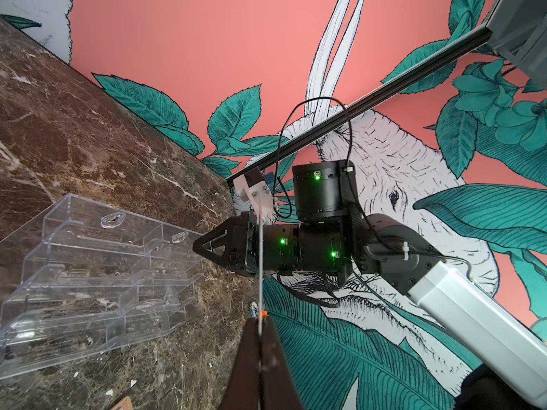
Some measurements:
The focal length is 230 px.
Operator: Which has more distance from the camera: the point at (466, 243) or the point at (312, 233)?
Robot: The point at (466, 243).
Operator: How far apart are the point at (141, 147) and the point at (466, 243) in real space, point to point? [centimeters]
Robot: Around 83.0 cm.
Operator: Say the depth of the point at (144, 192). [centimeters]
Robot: Around 40.2 cm.
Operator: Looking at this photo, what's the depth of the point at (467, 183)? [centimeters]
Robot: Around 68.3 cm.
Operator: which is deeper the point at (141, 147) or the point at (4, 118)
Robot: The point at (141, 147).
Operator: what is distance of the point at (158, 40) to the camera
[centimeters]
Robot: Around 41.7 cm.
